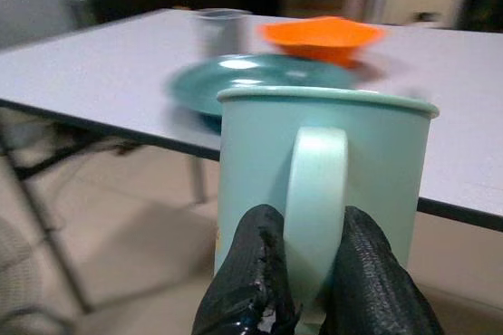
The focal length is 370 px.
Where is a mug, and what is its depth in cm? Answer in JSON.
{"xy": [308, 151], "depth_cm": 7.9}
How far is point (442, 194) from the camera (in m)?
0.319
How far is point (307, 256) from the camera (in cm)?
7.4
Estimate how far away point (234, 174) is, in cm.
11.4
